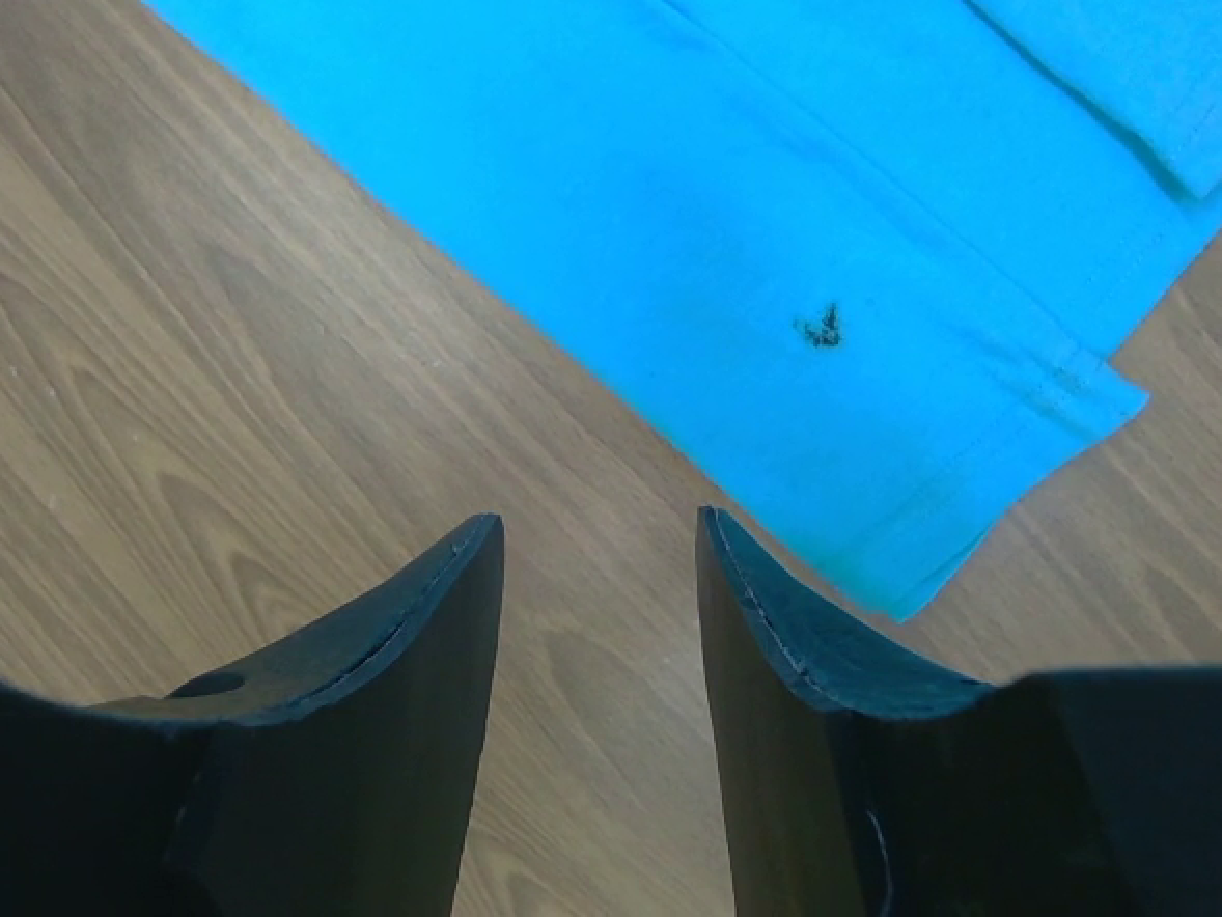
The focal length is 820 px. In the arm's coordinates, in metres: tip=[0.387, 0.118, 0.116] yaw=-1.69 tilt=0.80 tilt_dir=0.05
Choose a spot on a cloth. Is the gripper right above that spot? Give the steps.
Cloth: at (735, 150)
Where the gripper would land: (662, 464)
Offset right in the image ≈ 0.021 m
Offset up in the image ≈ 0.085 m
Image right, in the arm's axes = (cos(yaw), sin(yaw)) = (cos(-1.69), sin(-1.69)) = (-0.119, -0.993)
Image up, in the arm's axes = (-sin(yaw), cos(yaw)) = (0.993, -0.119)
Move = offset right * image right + offset up * image up = 0.021 * (-0.119, -0.993) + 0.085 * (0.993, -0.119) = (0.082, -0.031) m
New position = tip + move = (0.387, 0.118) + (0.082, -0.031) = (0.469, 0.087) m
Distance to move = sqrt(0.082^2 + (-0.031)^2) = 0.088 m
Lined up (within 0.02 m)? 0.088 >= 0.02, so no
